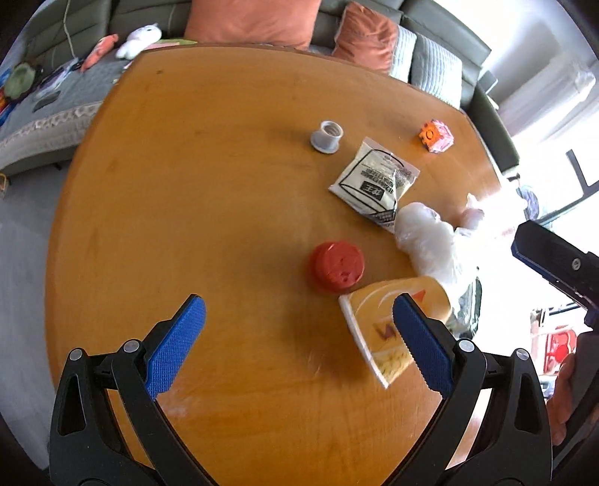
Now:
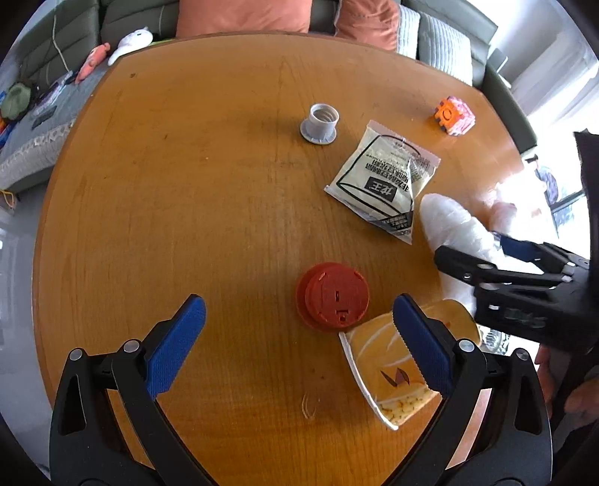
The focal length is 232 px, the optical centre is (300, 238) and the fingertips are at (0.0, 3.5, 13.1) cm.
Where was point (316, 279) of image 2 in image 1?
[325, 250]
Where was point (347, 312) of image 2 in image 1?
[348, 275]
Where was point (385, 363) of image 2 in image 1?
[376, 318]
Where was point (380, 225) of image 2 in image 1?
[370, 218]
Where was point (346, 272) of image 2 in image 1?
[347, 246]
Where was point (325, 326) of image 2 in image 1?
[330, 286]
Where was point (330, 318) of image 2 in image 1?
[336, 278]
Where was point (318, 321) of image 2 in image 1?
[325, 282]
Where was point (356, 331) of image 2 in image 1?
[353, 294]
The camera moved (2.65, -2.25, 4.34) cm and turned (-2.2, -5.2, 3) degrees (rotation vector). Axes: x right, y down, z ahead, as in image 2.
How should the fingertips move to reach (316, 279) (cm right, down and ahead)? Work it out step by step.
Same point in image 1: (325, 250)
Lens distortion: small
With the camera's turn undone = (325, 250) rotated by (2.2, 5.2, -3) degrees = (347, 239)
Disparity in y = 239 - 279 = -40 px
Pixels from centre = 239 - 238 = 1 px
Depth = (focal length * move down - pixels from centre * move ahead) / disparity = (232 * (-2.25) - 1 * 4.34) / (-40) = (-522 - 4.34) / (-40) = -526.34 / (-40) = 13.2 cm
Right of the camera = (x - centre x) * depth / focal length = (316 - 300) * 13.2 / 232 = 0.9 cm
Down from the camera = (y - centre y) * depth / focal length = (279 - 238) * 13.2 / 232 = 2.3 cm
Offset = (right, down, depth) - fingertips = (0.9, 2.3, 13.2) - (0.0, 3.5, 13.1) = (0.9, -1.2, 0.1) cm
Between the fingers? maybe
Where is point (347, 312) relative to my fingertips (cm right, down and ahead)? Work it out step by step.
Same point in image 1: (348, 275)
Lens distortion: small
With the camera's turn undone = (348, 275) rotated by (2.2, 5.2, -3) degrees = (372, 264)
Disparity in y = 264 - 312 = -48 px
Pixels from centre = 264 - 238 = 26 px
Depth = (focal length * move down - pixels from centre * move ahead) / disparity = (232 * (-2.25) - 26 * 4.34) / (-48) = (-522 - 112.84) / (-48) = -634.84 / (-48) = 13.2 cm
Right of the camera ≈ 2.8 cm
Down from the camera ≈ 4.4 cm
Offset = (right, down, depth) - fingertips = (2.8, 4.4, 13.2) - (0.0, 3.5, 13.1) = (2.8, 0.9, 0.1) cm
Between the fingers? maybe
